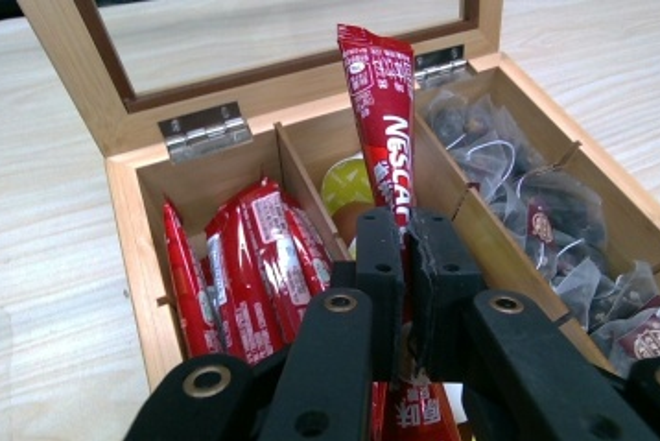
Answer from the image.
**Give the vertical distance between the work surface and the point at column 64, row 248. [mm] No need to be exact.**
0 millimeters

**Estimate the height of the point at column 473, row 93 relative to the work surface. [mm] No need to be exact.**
62 millimeters

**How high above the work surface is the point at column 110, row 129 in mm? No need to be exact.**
83 millimeters

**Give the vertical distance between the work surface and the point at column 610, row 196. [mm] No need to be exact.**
68 millimeters

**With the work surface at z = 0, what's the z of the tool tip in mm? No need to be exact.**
120 millimeters

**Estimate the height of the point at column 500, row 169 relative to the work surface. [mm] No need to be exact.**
63 millimeters

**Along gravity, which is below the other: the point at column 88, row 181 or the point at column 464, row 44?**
the point at column 88, row 181

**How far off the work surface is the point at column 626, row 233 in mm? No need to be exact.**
61 millimeters

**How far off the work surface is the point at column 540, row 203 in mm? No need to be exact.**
58 millimeters

